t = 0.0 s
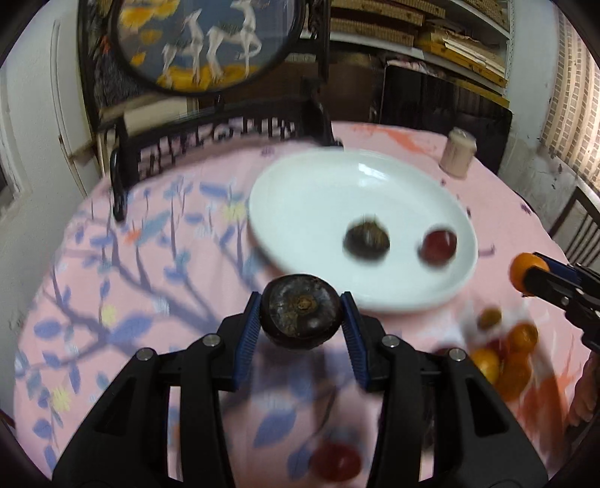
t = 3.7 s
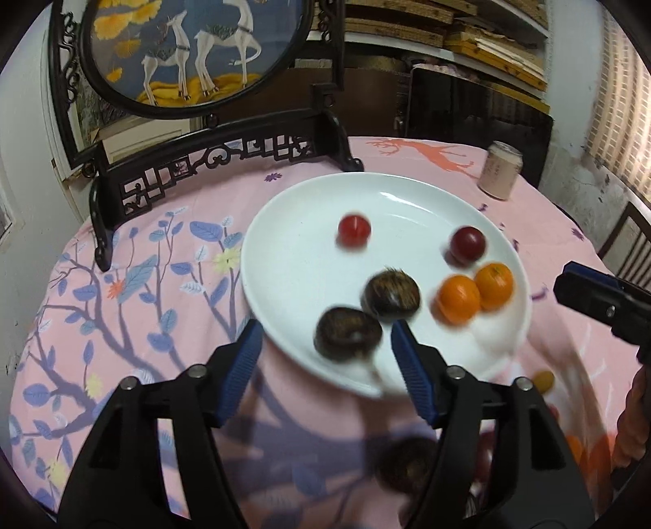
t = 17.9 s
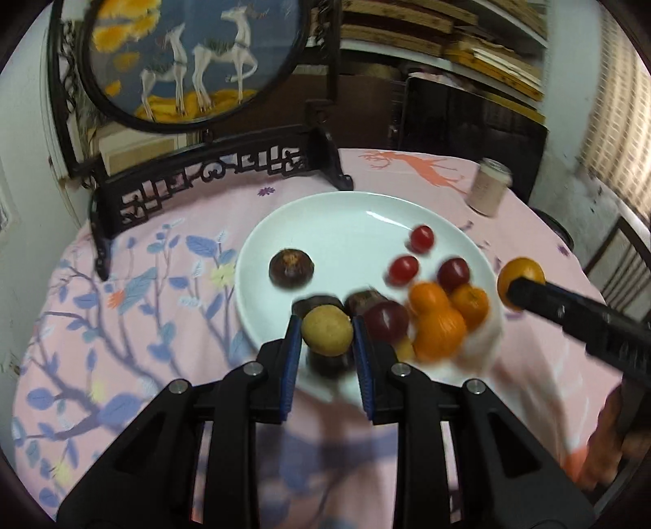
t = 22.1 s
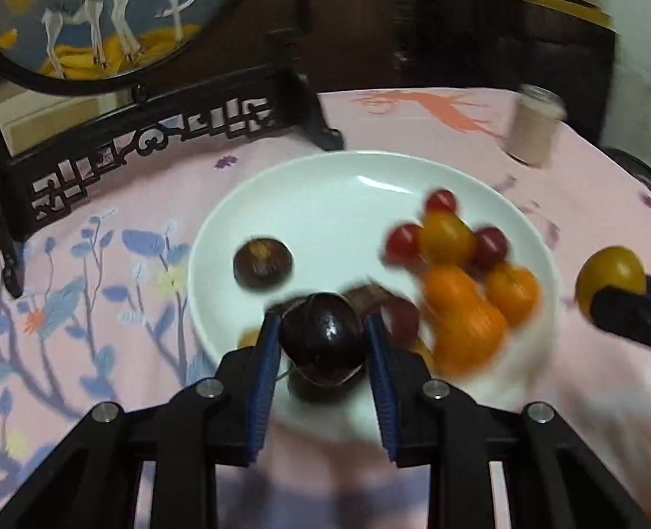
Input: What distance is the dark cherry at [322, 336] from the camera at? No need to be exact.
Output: 11 cm
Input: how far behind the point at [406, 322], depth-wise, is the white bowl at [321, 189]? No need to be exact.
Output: 14 cm
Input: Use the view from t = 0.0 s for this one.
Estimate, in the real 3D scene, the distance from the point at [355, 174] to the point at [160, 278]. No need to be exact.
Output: 28 cm
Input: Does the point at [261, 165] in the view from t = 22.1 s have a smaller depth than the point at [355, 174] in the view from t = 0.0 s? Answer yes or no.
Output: No
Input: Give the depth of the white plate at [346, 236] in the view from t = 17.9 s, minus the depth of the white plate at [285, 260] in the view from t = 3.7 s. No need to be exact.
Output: 7 cm
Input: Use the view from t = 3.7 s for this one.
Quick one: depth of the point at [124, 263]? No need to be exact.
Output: 22 cm
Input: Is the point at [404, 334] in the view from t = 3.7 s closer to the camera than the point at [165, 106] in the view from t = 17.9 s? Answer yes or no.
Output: Yes
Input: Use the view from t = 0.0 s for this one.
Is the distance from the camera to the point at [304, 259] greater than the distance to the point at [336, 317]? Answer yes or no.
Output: Yes
